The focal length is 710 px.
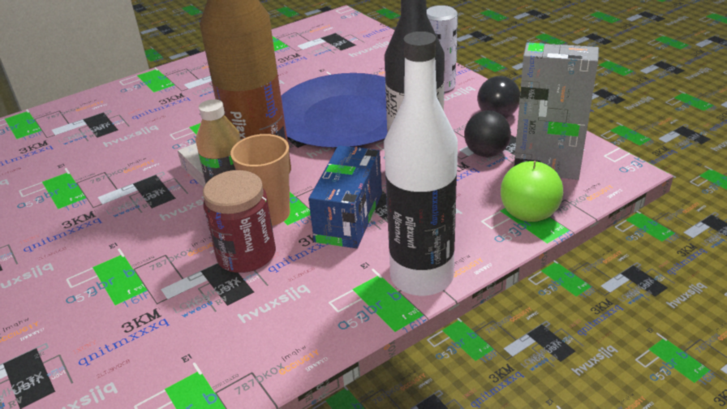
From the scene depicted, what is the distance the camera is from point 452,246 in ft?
2.62

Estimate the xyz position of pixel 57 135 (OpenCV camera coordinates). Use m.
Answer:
(-0.497, -0.112, 1.152)

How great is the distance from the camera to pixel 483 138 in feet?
3.25

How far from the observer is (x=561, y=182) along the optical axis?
2.907 feet

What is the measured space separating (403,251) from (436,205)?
74mm

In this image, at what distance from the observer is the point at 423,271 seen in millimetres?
795

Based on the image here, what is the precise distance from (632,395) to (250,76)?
1084 mm

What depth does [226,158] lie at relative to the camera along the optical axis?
910mm

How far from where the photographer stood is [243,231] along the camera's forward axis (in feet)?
2.69

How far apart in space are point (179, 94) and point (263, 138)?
38.3 centimetres

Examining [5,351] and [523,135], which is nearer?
[5,351]

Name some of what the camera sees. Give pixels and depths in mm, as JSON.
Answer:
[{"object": "bottle", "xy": [421, 178], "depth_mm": 717}, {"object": "jar", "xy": [238, 221], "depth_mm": 811}, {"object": "box", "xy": [346, 196], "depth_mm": 857}, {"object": "ball", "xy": [487, 133], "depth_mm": 987}]

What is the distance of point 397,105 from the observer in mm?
905

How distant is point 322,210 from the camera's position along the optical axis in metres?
0.87

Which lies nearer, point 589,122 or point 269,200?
point 269,200

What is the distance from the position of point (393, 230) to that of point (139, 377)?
312 millimetres

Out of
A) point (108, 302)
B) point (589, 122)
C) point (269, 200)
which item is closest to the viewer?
point (108, 302)

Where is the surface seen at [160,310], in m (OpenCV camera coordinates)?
(-0.236, 0.123, 0.824)
